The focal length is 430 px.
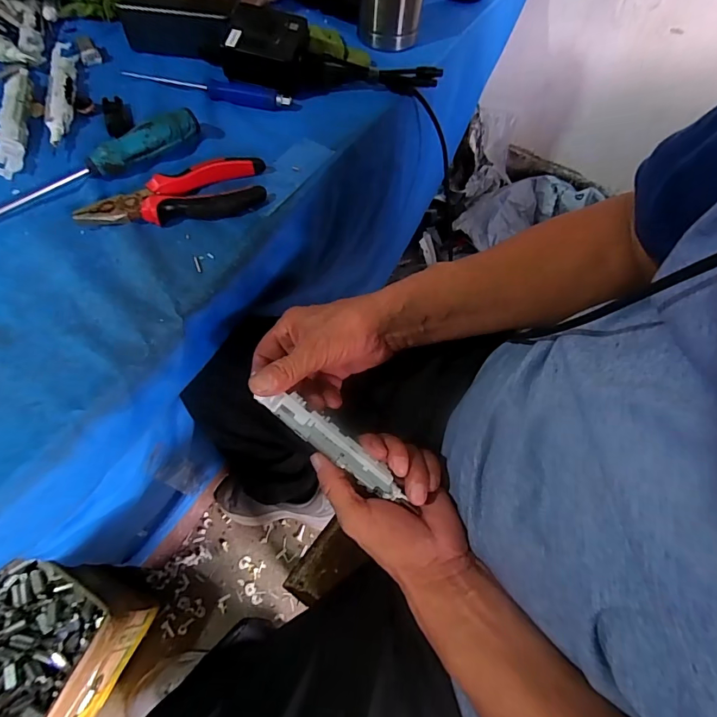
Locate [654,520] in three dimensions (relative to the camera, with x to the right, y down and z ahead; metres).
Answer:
(0.136, 0.074, 0.201)

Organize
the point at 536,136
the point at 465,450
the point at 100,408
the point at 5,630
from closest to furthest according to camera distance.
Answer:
the point at 100,408, the point at 465,450, the point at 5,630, the point at 536,136

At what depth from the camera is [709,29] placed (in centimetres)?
67.5

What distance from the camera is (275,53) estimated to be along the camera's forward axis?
428 mm

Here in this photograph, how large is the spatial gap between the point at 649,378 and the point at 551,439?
6.9 centimetres

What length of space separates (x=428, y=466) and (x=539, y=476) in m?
0.086

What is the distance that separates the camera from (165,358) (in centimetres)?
32.9

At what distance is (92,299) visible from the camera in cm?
33.2

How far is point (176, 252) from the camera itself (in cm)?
35.9

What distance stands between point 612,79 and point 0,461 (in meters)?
1.050

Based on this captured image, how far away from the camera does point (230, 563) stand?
832mm

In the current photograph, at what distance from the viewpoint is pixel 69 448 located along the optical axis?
0.958ft

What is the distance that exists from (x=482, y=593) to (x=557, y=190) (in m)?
0.931

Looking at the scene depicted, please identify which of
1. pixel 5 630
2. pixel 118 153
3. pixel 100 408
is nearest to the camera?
pixel 100 408

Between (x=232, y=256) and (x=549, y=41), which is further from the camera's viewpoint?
(x=549, y=41)

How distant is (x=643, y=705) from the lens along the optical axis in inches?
9.18

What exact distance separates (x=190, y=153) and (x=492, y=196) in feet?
2.519

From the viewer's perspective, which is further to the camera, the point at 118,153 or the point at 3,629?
the point at 3,629

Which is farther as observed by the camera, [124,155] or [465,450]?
[124,155]

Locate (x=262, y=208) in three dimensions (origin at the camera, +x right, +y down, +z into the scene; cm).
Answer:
(-8.9, -13.8, 38.8)

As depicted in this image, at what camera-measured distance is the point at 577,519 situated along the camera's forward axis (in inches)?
9.97

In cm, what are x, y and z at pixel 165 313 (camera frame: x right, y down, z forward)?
(-15.0, -3.5, 33.1)

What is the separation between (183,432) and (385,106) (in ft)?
1.590
